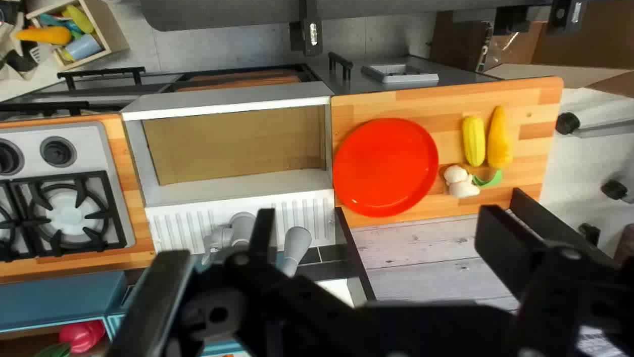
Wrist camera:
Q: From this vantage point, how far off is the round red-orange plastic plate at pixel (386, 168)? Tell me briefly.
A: Around 646 mm.
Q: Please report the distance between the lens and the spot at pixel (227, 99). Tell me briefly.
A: 665 mm or so.
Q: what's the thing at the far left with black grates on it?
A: It's a toy stove top with burners and knobs.
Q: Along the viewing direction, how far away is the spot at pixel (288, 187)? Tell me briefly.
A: 681 mm from the camera.
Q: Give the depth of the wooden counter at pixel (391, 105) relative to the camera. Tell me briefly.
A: It's about 614 mm away.
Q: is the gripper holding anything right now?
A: No, the jaws are open and nothing is visible between them.
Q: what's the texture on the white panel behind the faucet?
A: Parallel ridges or grooves
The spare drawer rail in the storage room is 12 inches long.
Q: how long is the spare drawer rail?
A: 12 inches
